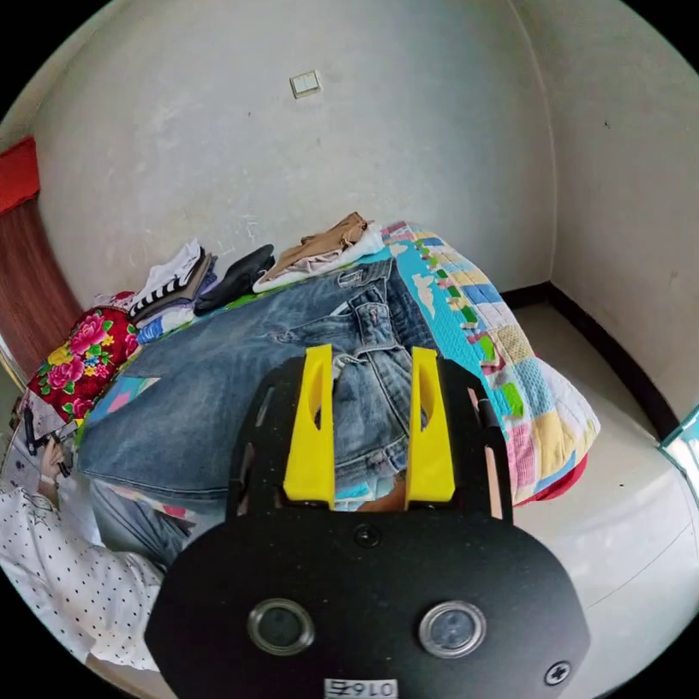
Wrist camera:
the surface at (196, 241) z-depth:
100.1cm
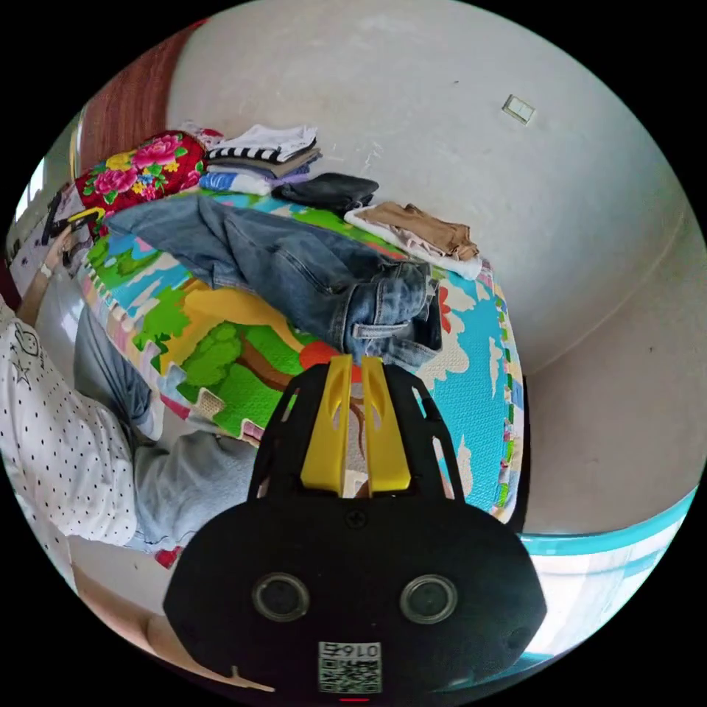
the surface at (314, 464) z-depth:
6.3cm
